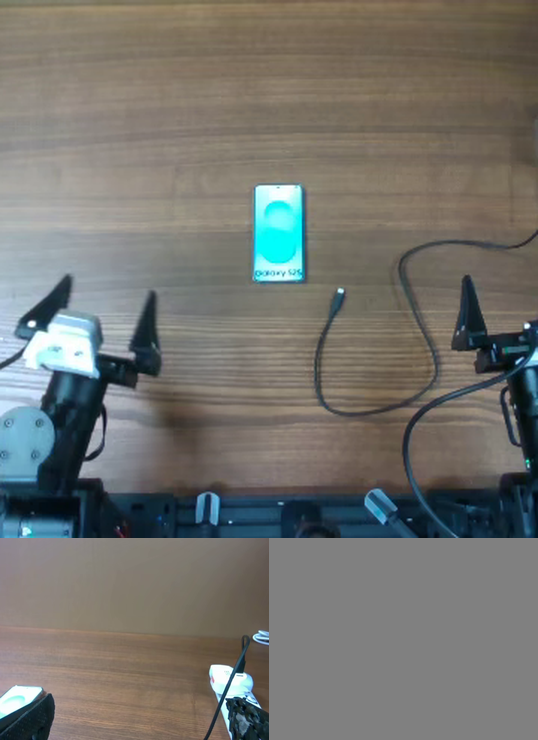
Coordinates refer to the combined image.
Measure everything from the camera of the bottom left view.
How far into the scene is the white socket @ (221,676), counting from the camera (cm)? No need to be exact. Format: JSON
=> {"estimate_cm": 33}
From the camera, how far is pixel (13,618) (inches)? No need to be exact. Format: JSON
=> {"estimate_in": 27}
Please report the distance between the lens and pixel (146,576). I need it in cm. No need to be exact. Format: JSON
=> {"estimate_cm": 56}
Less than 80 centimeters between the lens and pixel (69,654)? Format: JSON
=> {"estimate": true}
